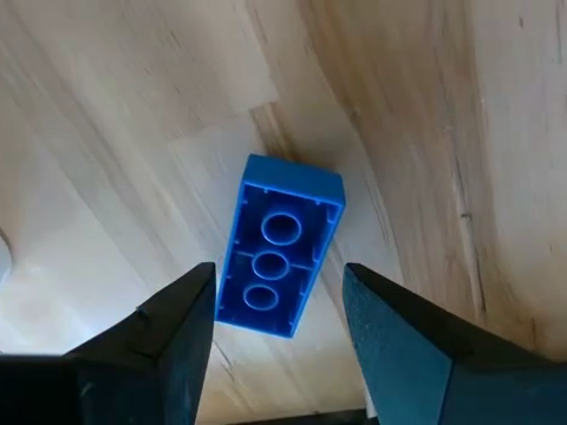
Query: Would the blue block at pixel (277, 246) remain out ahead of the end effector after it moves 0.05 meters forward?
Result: No
